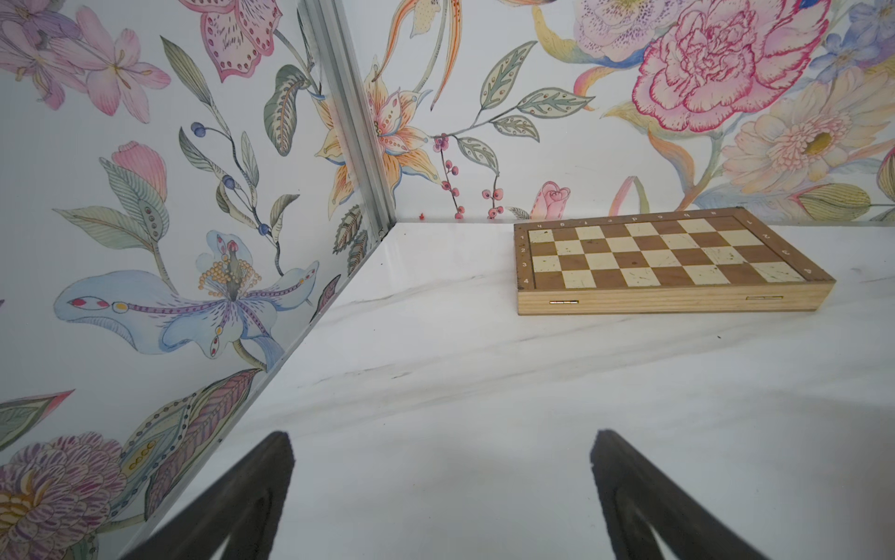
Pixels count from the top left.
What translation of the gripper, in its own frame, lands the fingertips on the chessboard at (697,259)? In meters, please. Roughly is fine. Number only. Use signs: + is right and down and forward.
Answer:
(0.23, 0.03, 0.19)
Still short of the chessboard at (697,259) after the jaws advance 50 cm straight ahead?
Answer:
No
